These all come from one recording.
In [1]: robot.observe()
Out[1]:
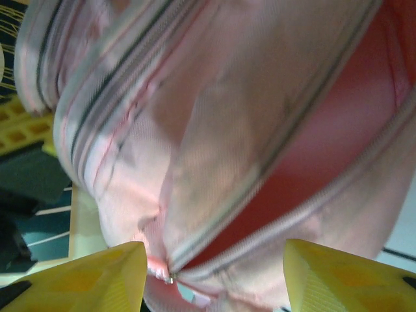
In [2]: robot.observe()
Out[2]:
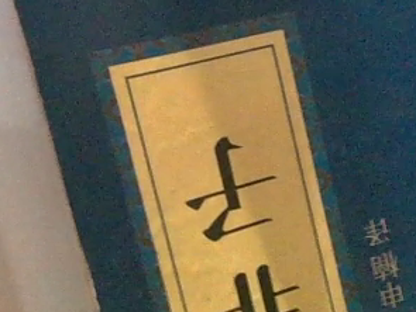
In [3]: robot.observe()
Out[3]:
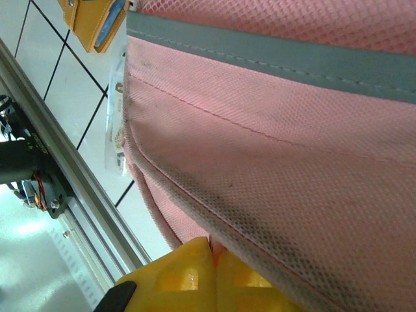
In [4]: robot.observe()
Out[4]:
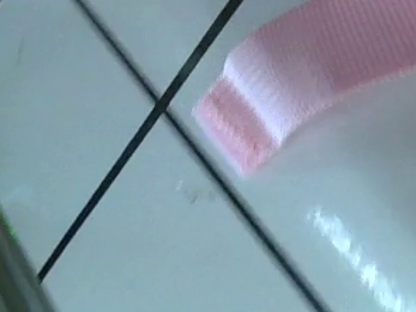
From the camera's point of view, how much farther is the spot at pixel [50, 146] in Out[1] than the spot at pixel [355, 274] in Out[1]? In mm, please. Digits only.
74
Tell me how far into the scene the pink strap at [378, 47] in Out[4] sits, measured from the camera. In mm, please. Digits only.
134
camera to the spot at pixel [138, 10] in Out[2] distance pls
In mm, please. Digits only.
91
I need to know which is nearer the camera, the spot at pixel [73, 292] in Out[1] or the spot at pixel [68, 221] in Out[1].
spot at pixel [73, 292] in Out[1]
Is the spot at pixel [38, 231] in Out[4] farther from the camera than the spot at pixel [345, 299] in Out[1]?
Yes.
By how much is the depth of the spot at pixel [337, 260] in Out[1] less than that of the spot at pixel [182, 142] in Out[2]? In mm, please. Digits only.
20
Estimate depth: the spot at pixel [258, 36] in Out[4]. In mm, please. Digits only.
154
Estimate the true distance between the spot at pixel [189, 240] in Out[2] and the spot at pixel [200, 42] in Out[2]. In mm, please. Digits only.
33
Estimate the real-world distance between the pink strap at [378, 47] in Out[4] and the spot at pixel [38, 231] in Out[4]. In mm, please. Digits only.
153
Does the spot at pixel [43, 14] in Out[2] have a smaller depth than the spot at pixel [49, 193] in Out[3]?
Yes.
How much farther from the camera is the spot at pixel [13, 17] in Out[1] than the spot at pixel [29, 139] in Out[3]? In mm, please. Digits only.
219
